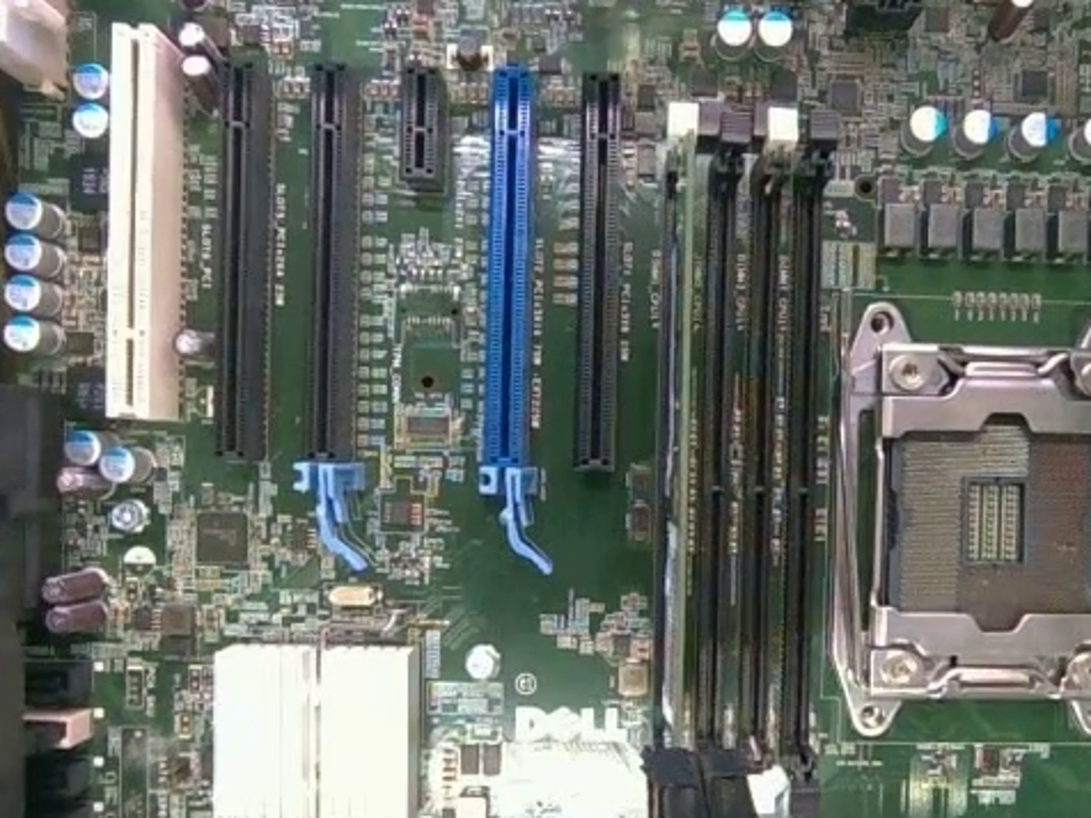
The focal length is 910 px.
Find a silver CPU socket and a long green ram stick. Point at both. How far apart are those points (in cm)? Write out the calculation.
Silver CPU socket: at (993, 523), depth ≈ 21.6 cm
Long green ram stick: at (668, 441), depth ≈ 21.5 cm
Difference across the image ≈ 8.1 cm
Depth difference = 21.6 - 21.5 = 0.1 cm
Total distance = sqrt(difference across the image^2 + depth difference^2) = sqrt(8.1^2 + 0.1^2) = 8.1 cm
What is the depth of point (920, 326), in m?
0.22
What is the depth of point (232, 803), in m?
0.20
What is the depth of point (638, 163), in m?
0.21
